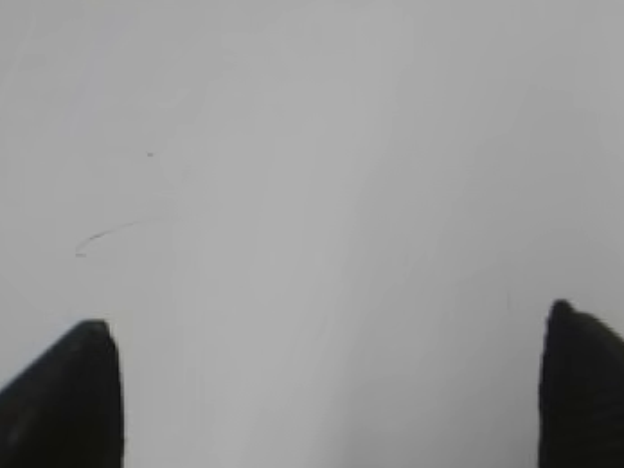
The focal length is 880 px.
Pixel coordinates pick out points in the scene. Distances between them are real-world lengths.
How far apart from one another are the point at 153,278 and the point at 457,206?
13.7 cm

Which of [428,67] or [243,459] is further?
[428,67]

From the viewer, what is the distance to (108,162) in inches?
16.25

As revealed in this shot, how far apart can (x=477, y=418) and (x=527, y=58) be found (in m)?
0.187

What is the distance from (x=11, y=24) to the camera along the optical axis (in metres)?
0.460

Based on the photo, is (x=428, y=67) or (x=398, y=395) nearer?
(x=398, y=395)

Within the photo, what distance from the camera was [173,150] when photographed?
0.414 m

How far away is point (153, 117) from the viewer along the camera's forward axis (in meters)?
0.425

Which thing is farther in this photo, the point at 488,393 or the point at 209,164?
the point at 209,164

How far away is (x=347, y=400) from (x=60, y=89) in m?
0.213

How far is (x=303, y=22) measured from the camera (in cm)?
45.3

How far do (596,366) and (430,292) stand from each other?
0.882ft

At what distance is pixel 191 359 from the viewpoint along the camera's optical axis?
1.183 feet

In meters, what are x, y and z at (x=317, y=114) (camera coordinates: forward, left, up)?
(0.421, -0.003, 0.058)

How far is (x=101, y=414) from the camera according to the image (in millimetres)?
110

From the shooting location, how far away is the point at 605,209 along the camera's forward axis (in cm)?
38.6

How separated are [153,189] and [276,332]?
3.62 inches

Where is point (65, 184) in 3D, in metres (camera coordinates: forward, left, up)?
(0.407, 0.113, 0.023)

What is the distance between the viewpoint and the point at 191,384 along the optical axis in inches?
13.99

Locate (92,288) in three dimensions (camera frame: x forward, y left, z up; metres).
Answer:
(0.380, 0.093, -0.023)

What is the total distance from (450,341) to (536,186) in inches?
3.42
